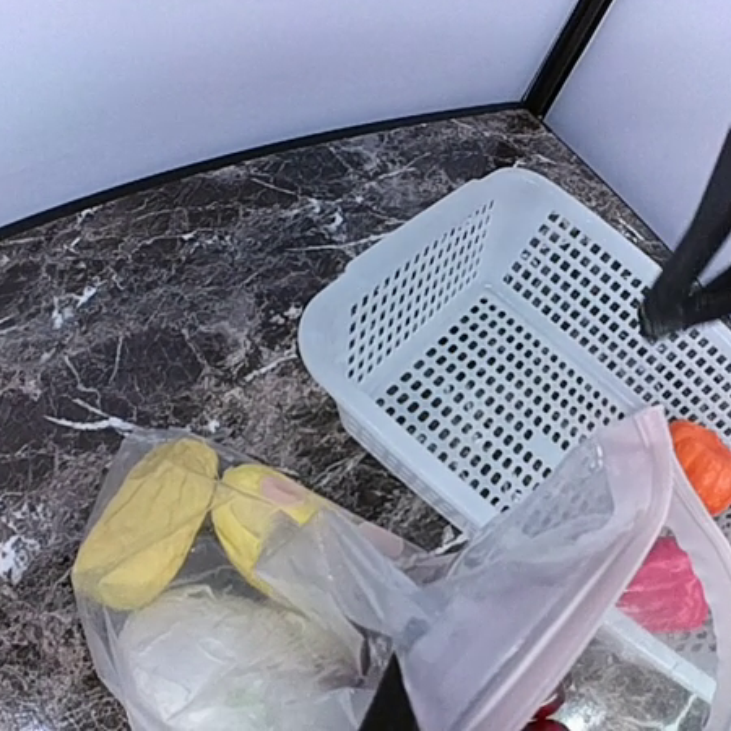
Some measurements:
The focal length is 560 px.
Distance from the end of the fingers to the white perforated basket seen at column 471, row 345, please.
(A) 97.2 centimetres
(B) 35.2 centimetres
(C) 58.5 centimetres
(B)
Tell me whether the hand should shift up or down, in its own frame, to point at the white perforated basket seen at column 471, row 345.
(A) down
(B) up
(A)
